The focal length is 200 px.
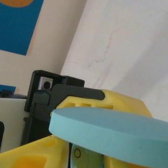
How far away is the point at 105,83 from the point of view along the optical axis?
54.4 cm

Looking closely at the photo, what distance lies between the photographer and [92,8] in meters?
0.647

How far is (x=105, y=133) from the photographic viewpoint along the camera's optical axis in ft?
0.208

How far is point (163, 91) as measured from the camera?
0.404 meters

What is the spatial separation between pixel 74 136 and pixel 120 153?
0.017 metres

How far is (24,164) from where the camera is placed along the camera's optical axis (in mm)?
73

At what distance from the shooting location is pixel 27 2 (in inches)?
25.08

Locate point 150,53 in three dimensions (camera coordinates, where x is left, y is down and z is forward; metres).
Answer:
(-0.149, -0.067, 0.441)

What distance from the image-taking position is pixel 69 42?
2.534ft

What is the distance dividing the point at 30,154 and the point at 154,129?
44mm

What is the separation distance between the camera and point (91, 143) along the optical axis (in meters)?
0.066

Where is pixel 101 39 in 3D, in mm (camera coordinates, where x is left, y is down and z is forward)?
(-51, -132, 586)

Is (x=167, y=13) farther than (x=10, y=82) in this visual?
No

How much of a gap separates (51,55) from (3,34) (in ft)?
0.629

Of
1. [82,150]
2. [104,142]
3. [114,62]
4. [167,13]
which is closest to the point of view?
[104,142]

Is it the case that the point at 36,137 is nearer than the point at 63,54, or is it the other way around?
the point at 36,137

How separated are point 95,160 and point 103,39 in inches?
20.50
